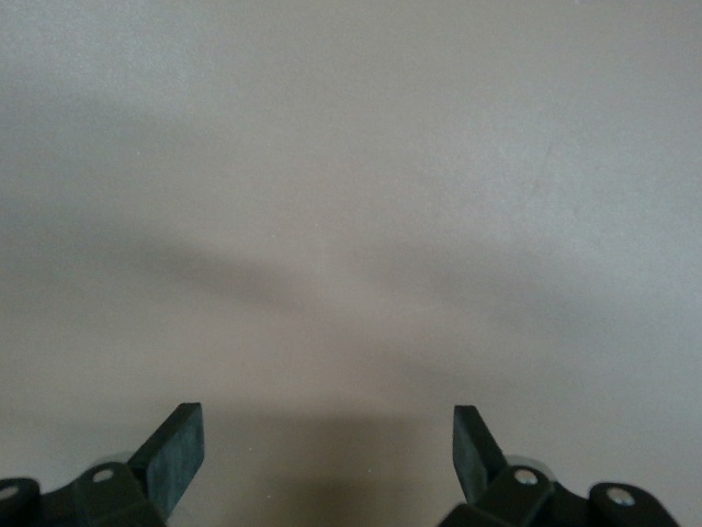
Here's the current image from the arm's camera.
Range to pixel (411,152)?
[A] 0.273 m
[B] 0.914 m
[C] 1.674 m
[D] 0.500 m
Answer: A
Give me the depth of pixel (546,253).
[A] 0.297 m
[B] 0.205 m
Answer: A
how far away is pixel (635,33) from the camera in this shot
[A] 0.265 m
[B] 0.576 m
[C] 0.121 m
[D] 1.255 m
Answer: A
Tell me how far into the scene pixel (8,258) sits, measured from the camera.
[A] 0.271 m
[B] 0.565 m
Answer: A
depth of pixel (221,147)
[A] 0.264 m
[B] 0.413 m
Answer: A
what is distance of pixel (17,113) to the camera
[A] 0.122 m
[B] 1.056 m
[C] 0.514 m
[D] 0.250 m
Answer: D
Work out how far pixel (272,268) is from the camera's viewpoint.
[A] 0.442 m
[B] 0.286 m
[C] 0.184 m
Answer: B
